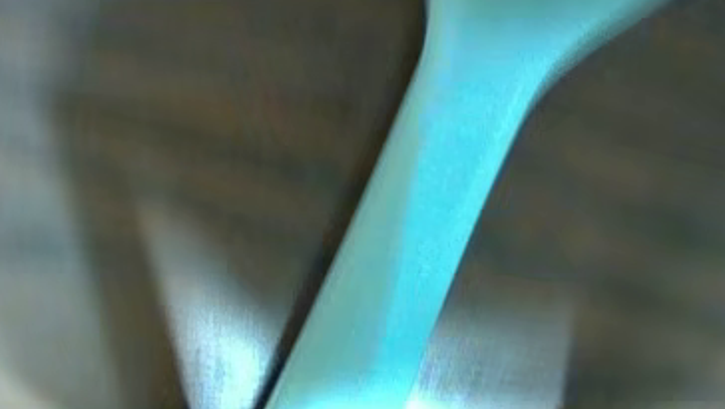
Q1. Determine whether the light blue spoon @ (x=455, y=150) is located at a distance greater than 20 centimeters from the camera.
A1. No.

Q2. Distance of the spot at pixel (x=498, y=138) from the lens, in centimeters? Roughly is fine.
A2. 7 centimeters.

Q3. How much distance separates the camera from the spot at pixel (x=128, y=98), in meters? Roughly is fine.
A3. 0.07 meters.

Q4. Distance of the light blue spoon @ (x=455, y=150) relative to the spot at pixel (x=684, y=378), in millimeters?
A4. 47 millimeters.

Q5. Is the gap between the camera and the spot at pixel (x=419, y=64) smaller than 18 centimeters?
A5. Yes.

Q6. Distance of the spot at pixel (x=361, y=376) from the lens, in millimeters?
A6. 84 millimeters.

